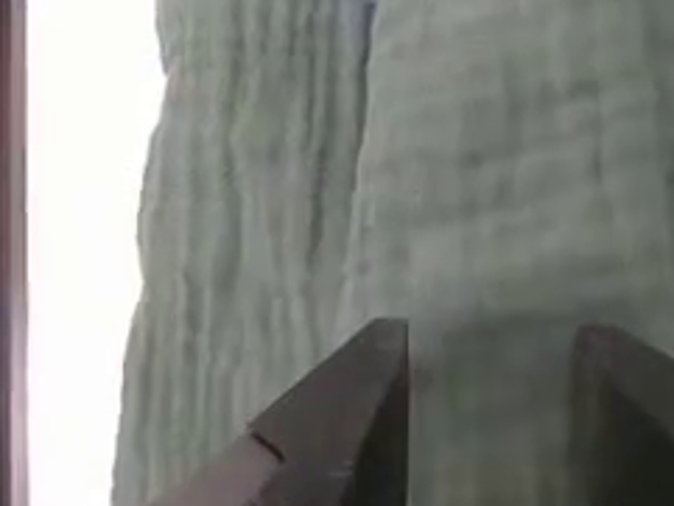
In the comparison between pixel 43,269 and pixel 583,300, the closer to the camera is pixel 583,300.
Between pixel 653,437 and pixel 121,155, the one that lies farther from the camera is pixel 121,155.
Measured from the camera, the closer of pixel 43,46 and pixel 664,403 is pixel 664,403.
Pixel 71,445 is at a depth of 0.175m.
